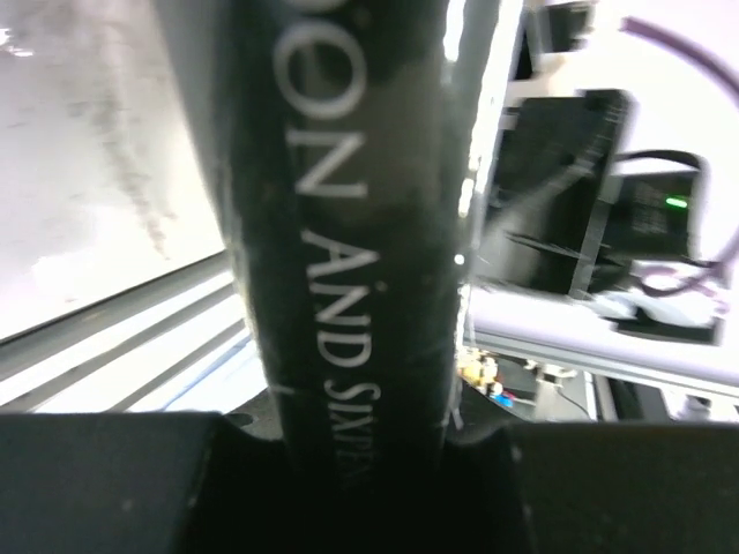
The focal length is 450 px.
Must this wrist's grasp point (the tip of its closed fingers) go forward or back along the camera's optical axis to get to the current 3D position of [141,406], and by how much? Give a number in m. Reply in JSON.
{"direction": "back", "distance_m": 0.064}

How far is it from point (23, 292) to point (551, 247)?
0.700ft

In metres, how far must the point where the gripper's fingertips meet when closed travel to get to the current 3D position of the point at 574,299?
0.116

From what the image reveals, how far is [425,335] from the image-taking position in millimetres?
70

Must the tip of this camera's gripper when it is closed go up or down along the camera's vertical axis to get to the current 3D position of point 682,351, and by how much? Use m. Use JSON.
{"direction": "down", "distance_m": 0.106}

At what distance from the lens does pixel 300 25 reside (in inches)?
1.80

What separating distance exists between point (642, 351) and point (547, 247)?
0.707m

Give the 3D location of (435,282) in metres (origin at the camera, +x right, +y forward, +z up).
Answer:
(0.009, 0.065, -0.001)

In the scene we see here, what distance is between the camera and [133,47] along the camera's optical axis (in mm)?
186

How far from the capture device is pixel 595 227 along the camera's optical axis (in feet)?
0.706

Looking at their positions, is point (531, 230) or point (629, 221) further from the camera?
point (629, 221)

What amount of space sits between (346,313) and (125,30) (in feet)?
0.602

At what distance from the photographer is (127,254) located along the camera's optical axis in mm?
203

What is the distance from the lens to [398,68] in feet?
0.157

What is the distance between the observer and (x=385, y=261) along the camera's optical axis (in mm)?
61

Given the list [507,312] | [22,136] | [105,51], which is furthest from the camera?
[507,312]

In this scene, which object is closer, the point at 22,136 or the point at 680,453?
the point at 680,453

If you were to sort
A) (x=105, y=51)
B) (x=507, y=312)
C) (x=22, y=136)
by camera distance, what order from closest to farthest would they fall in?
(x=22, y=136)
(x=105, y=51)
(x=507, y=312)

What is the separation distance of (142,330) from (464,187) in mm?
206

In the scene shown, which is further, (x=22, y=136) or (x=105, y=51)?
(x=105, y=51)

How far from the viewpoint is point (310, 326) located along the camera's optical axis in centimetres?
6.8

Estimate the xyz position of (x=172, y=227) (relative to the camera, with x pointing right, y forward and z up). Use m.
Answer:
(-0.102, 0.227, 0.025)

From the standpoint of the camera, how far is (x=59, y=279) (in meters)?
0.174

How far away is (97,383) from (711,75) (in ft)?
2.567

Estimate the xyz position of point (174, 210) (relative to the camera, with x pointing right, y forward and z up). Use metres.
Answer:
(-0.101, 0.226, 0.034)

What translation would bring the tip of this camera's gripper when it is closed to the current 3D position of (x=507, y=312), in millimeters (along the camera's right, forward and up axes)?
(242, 676, -43)

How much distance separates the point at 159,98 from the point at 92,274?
84mm
